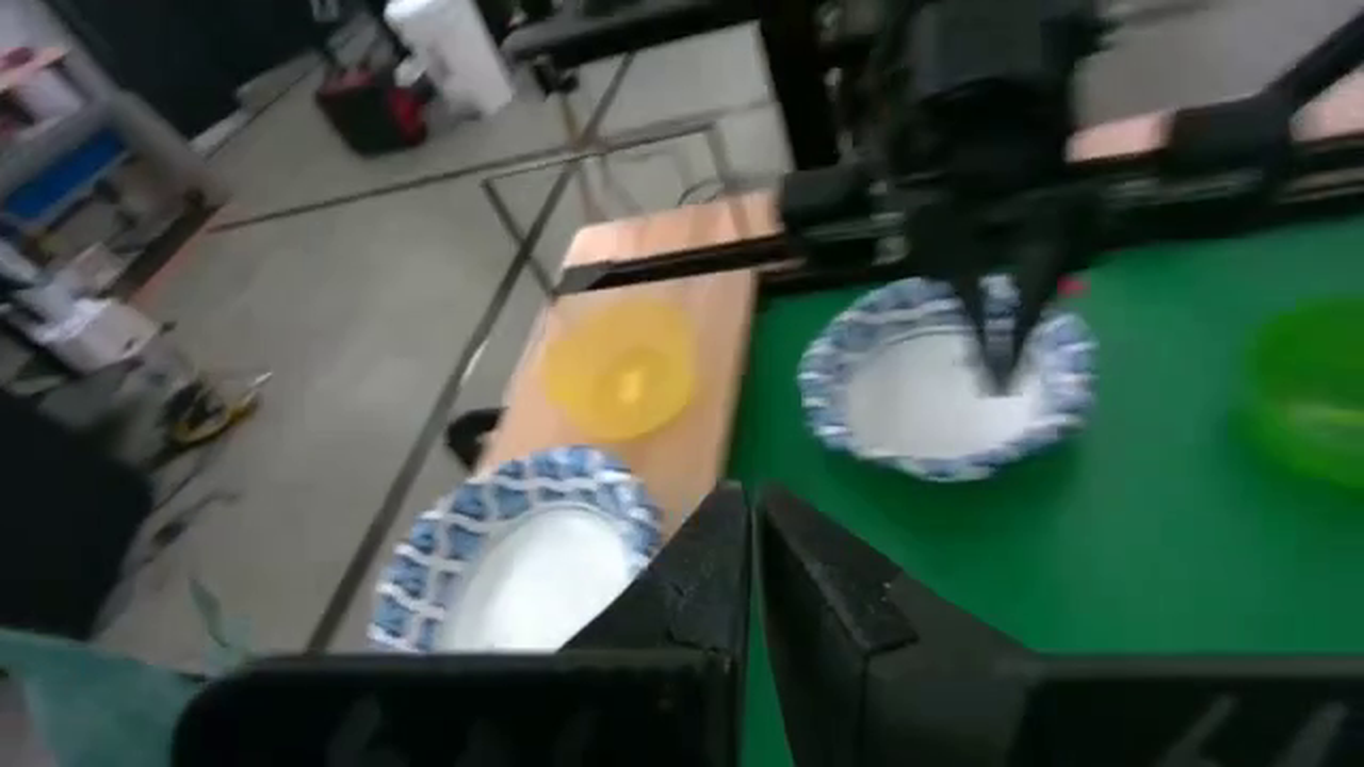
Operator: Which way, right or left, is the wrong direction to pan the camera to centre the green bowl at pixel (1309, 344)?
A) right B) left
Robot: B)
Operator: Suppose the image is mirrored so that its top and bottom trade places. Is the green bowl at pixel (1309, 344) then on the right or left side?
A) right B) left
Robot: A)
